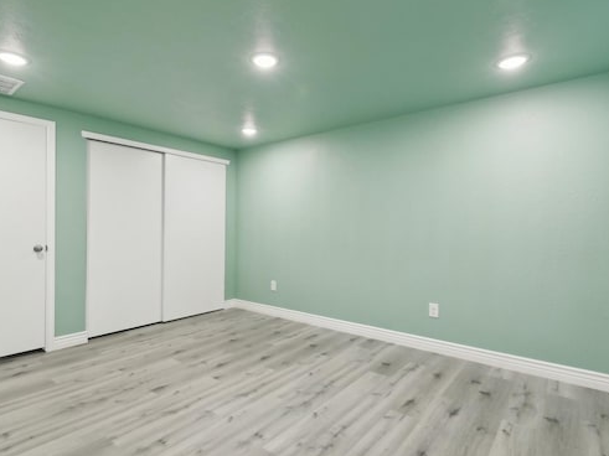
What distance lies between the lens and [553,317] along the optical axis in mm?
2754

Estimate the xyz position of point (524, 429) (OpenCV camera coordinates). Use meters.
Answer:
(1.30, 1.20, 2.03)

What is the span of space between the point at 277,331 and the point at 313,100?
2514 mm

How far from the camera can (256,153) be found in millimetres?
4828

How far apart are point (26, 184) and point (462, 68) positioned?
380 centimetres

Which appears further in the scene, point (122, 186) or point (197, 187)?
point (197, 187)

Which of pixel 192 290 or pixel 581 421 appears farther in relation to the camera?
pixel 192 290

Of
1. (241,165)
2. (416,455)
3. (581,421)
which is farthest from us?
(241,165)

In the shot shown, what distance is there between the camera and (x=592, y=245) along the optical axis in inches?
104

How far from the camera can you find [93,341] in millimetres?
3391

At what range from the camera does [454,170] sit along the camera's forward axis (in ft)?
10.6

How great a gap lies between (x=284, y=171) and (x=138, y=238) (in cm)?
201

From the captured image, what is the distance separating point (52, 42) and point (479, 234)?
3.54m

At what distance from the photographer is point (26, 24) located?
6.18ft

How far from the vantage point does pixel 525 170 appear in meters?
2.89

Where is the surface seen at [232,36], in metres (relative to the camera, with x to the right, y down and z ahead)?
(-0.44, -1.16, 2.05)

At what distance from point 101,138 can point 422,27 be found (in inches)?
126

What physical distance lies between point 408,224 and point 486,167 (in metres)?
0.85

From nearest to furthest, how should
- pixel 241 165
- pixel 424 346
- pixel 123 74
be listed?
pixel 123 74
pixel 424 346
pixel 241 165

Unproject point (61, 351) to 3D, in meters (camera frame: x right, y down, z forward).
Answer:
(-2.36, 1.20, 3.11)

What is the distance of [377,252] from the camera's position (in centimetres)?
368

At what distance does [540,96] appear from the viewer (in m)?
2.84

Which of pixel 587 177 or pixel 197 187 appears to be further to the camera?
pixel 197 187
